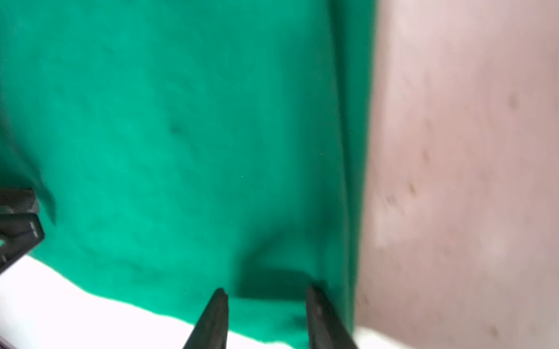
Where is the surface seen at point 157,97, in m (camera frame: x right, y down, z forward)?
(-0.039, -0.023, 0.080)

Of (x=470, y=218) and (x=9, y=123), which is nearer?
(x=470, y=218)

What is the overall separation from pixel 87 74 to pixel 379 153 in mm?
99

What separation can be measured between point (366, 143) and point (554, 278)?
0.05m

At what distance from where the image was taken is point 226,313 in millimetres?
90

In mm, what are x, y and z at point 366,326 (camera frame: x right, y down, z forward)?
(30, 49, 99)

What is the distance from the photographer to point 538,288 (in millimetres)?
73

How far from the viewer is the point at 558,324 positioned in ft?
0.24

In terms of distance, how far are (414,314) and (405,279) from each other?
0.01 metres

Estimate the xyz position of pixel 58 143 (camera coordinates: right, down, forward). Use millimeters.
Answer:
(-96, -13, 110)

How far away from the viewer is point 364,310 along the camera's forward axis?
97mm

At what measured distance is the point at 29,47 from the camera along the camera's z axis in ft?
0.31

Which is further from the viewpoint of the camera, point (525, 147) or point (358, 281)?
point (358, 281)

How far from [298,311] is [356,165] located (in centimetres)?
6.0

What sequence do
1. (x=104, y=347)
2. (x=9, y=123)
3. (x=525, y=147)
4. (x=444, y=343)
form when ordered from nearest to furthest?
(x=525, y=147), (x=444, y=343), (x=9, y=123), (x=104, y=347)

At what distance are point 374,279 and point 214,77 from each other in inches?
3.06

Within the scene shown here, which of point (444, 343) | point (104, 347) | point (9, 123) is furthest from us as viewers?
point (104, 347)

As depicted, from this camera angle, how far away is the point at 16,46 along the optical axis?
0.10 m

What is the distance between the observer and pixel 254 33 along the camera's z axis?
0.07 metres

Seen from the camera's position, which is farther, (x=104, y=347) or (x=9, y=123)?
(x=104, y=347)

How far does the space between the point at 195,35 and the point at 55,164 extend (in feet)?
0.33

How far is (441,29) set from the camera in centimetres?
5.9

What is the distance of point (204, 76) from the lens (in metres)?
0.07
